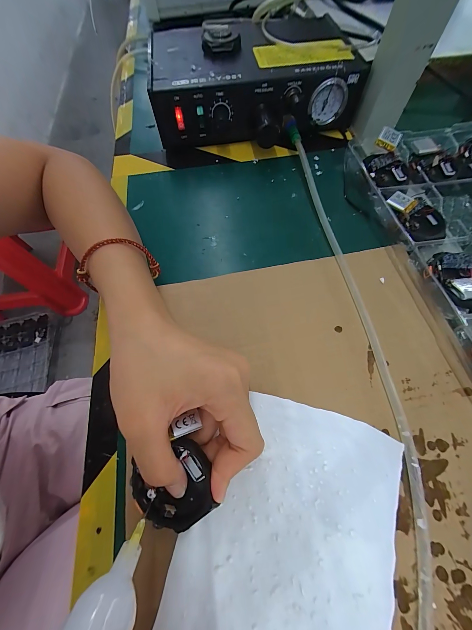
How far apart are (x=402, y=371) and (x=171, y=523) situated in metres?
0.188

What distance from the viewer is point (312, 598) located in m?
0.132

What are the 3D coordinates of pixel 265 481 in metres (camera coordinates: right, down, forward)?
(0.019, 0.108, 0.155)

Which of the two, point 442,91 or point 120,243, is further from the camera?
point 442,91

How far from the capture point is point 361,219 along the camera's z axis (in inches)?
9.88

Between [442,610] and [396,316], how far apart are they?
17.8 centimetres

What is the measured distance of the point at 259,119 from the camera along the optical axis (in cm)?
26.5

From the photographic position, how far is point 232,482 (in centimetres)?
15.6

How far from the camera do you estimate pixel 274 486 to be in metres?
0.154

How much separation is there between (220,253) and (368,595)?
0.256 meters

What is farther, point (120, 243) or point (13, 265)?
point (13, 265)

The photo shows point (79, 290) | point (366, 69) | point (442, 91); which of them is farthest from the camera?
point (79, 290)

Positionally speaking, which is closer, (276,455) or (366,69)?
(276,455)

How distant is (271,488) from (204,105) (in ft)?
1.187

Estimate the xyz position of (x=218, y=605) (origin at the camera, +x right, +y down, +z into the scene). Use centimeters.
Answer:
(-0.9, 16.0, 13.2)

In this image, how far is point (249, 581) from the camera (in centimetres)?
13.5

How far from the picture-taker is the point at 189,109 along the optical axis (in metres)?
0.263

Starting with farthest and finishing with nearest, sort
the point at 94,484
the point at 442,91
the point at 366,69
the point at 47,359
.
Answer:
the point at 47,359 → the point at 442,91 → the point at 366,69 → the point at 94,484

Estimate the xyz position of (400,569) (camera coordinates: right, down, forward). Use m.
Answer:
(0.095, 0.147, 0.138)

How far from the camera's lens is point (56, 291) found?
3.044ft

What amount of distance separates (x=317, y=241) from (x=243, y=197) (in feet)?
0.332

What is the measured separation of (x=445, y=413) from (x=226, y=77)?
0.378 m

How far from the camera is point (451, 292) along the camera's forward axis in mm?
196
